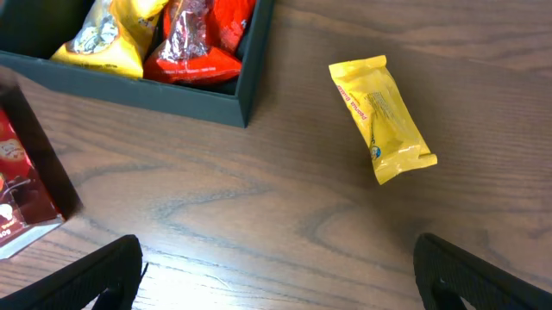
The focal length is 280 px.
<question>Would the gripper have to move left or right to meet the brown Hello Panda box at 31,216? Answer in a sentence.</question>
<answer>The side of the gripper that the brown Hello Panda box is on is the left.</answer>
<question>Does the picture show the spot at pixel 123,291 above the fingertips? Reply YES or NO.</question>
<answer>NO.</answer>
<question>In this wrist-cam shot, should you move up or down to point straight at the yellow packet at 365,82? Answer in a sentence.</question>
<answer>The gripper, to aim squarely at the yellow packet at 365,82, must move in the image up.</answer>
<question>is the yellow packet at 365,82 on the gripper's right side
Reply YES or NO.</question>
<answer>YES</answer>
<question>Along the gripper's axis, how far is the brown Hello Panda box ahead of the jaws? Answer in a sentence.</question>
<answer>In the pointing direction, the distance still to close between the jaws and the brown Hello Panda box is 11.3 centimetres.</answer>
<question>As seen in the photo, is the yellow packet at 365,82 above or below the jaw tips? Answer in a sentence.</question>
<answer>The yellow packet at 365,82 appears above the jaw tips in the photo.</answer>
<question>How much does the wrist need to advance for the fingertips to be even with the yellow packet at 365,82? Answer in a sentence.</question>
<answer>The fingertips would draw level with the yellow packet at 365,82 after a forward move of 20.5 centimetres.</answer>
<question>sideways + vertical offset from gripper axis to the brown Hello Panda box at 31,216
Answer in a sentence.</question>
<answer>In the gripper's own frame, pointing the fingers straight at the brown Hello Panda box at 31,216 calls for a shift of 20.0 centimetres to the left and 7.1 centimetres down.</answer>
